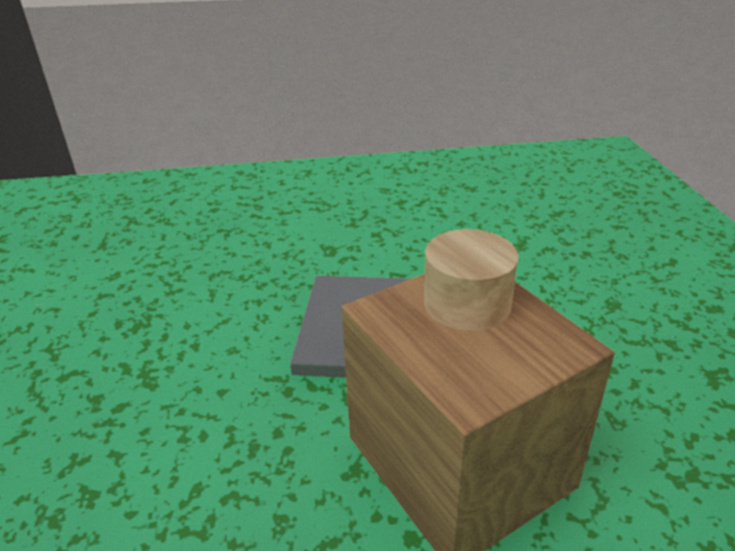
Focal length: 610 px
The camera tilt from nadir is 55 degrees.
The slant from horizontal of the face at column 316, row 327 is 0 degrees.
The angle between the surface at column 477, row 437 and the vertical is 0 degrees.
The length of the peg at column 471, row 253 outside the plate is 2.2 cm.
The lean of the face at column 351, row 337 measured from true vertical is 0 degrees.
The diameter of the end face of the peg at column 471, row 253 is 3.2 cm.
